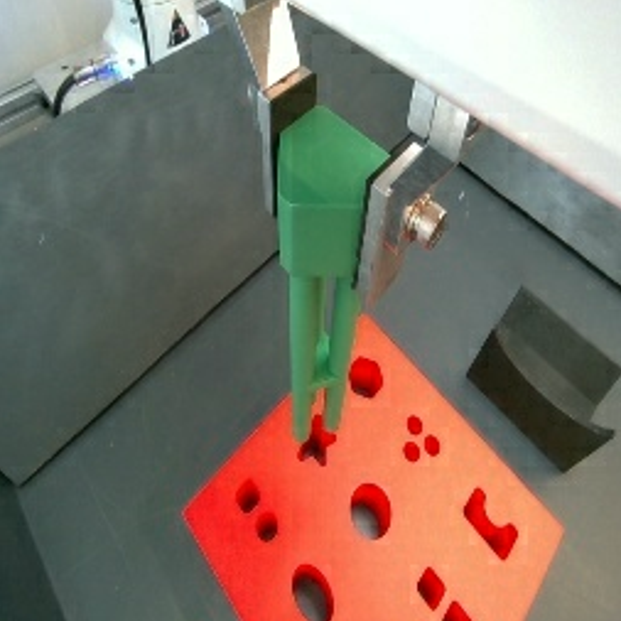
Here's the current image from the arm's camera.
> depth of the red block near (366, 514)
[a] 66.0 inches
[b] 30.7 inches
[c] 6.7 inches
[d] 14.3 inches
d
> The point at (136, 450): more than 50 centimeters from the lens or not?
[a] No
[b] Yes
a
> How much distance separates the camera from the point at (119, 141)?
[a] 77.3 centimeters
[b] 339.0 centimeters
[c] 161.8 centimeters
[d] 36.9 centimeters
d
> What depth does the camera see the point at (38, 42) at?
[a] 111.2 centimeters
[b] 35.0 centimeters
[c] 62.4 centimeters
c
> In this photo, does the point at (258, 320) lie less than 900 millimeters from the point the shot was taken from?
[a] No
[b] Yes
b
